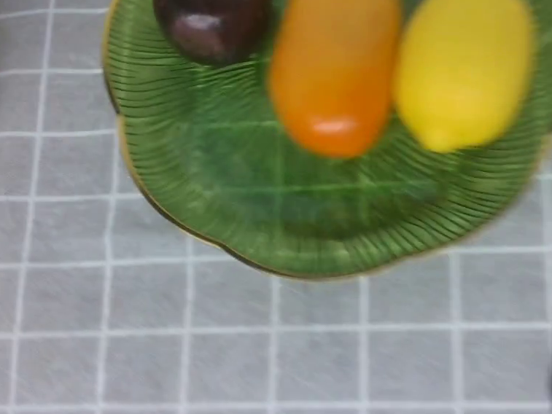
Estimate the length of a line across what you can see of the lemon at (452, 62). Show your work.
True size ≈ 6.5 cm
Endpoints: (399, 53), (531, 76)
Size in pixels = √((531 − 399)² + (76 − 53)²) = 134 px
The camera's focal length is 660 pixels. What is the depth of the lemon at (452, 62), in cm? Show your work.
Distance from the camera = focal length × true size / size in pixels = 660 × 6.5 / 134 = 32.0 cm
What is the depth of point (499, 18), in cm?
30.9
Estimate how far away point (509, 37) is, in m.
0.310
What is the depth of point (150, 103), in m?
0.371
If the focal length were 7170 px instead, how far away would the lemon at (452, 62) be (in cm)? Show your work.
Distance from the camera = focal length × true size / size in pixels = 7170 × 6.5 / 134 = 347.8 cm
